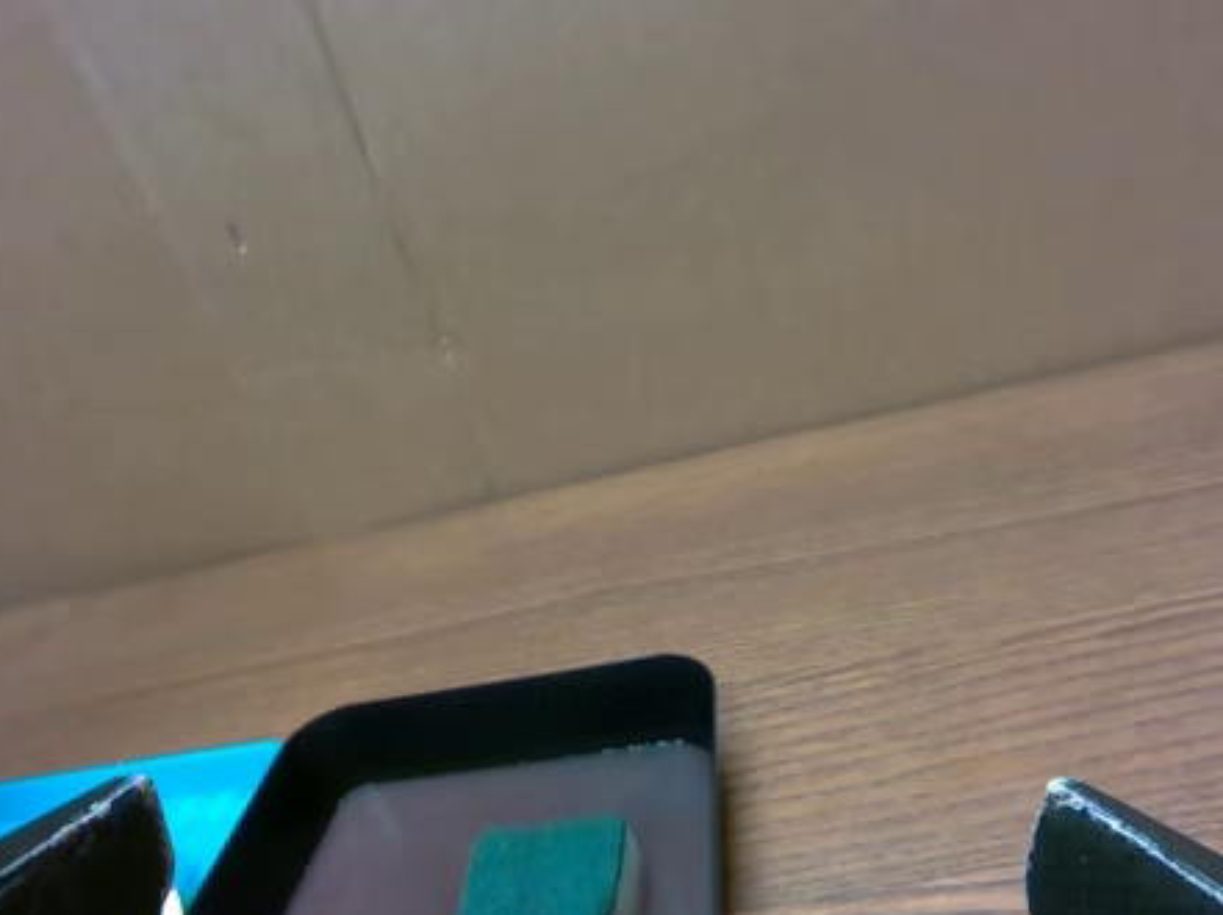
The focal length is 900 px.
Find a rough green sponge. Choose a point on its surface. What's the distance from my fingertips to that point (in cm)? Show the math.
Where the fingertips would meet: at (591, 826), depth ≈ 9.5 cm
Rough green sponge: at (550, 902), depth ≈ 28.2 cm
Ahead = object depth − fingertip depth = 28.2 − 9.5 = 18.7 cm
Right of the fingertips ≈ -1.3 cm
Down from the fingertips ≈ 9.3 cm
Straight-line distance = √(ahead² + right² + down²) = √(18.7² + (-1.3)² + 9.3²) = 20.9 cm
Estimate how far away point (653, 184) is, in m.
0.55
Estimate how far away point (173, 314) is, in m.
0.61
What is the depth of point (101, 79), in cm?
54.3
